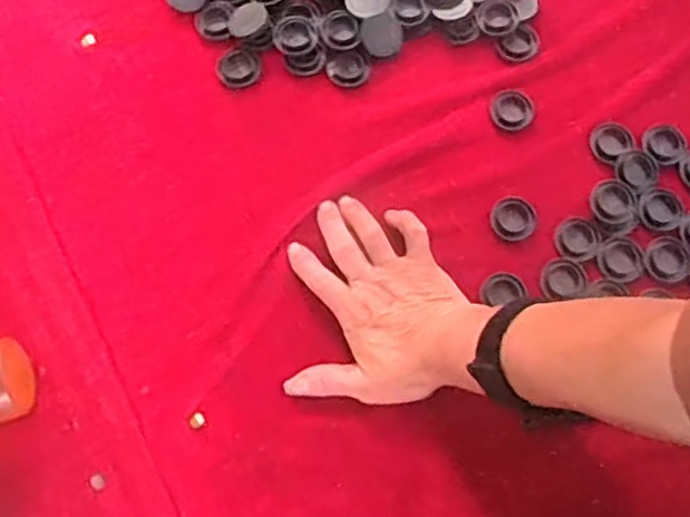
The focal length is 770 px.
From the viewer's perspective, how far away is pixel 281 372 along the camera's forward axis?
537 millimetres

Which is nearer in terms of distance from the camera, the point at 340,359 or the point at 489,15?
the point at 340,359

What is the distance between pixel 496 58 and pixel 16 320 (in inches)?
15.85

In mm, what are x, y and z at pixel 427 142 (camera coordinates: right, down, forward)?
(64, -90, 582)

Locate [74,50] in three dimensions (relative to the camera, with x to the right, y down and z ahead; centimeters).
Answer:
(-21.1, -16.5, 62.4)

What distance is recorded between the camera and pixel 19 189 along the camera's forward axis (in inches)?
23.43

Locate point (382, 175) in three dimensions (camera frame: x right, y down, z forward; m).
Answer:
(0.029, -0.063, 0.579)

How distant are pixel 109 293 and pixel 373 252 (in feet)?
0.626

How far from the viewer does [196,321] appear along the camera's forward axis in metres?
0.560

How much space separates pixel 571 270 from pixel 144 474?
0.323 metres

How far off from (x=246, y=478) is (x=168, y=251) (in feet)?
0.561

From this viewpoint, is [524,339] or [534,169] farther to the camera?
[534,169]

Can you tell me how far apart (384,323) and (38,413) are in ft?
0.783

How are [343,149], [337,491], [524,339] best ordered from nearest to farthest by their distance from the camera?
[524,339]
[337,491]
[343,149]

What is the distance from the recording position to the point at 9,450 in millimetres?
539

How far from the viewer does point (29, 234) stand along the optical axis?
1.919 feet

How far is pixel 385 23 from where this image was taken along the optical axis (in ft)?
1.954

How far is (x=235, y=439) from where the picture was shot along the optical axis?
1.752 ft

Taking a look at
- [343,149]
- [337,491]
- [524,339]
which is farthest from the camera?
[343,149]

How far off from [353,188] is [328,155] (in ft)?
0.109

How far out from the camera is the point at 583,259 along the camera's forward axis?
543 millimetres

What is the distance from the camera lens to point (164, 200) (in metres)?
0.590

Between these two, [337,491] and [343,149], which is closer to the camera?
[337,491]
